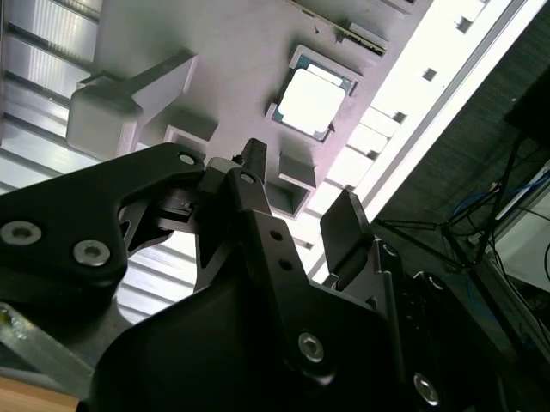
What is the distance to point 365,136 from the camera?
0.302m

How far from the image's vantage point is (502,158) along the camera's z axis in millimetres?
1191

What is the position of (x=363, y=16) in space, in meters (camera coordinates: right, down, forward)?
(0.065, -0.136, 0.246)

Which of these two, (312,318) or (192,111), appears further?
(192,111)

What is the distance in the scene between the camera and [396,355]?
75 millimetres

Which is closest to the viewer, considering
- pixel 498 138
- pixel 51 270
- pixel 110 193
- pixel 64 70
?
pixel 51 270

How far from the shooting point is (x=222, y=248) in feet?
0.336

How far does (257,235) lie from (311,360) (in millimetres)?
34

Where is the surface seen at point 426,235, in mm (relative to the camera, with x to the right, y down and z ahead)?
(617, 131, 1370)

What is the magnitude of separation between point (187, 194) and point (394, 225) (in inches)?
52.88

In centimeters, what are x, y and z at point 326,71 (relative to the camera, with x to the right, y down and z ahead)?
(4.0, -9.9, 25.6)

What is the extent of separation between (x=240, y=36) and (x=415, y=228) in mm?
1260

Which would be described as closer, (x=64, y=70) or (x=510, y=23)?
(x=510, y=23)

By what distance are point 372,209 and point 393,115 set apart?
96mm

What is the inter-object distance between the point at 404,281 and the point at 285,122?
195 millimetres

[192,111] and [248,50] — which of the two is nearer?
[248,50]

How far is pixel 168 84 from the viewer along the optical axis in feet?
0.730

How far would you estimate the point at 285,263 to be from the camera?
0.280ft

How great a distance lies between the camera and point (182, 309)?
69 millimetres

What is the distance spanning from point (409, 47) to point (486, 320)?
177.2 cm

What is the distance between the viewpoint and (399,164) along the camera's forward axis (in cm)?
31.4

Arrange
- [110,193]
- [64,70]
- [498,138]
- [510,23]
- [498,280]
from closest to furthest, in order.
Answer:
1. [110,193]
2. [510,23]
3. [64,70]
4. [498,280]
5. [498,138]

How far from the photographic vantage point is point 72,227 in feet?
0.233
